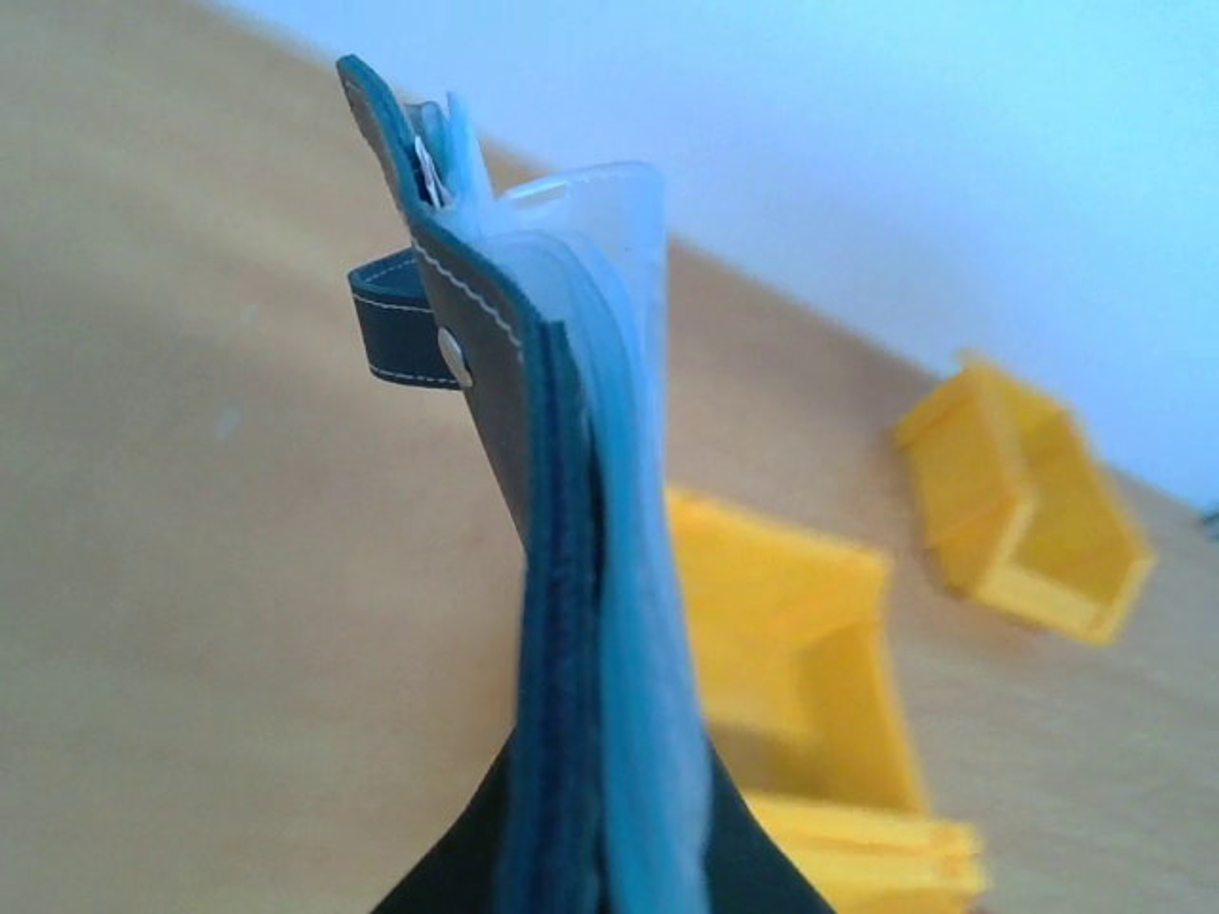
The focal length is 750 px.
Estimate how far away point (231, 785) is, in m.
0.23
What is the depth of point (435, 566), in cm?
30.4
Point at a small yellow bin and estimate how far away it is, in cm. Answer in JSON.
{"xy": [979, 480], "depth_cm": 47.0}
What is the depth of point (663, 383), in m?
0.46
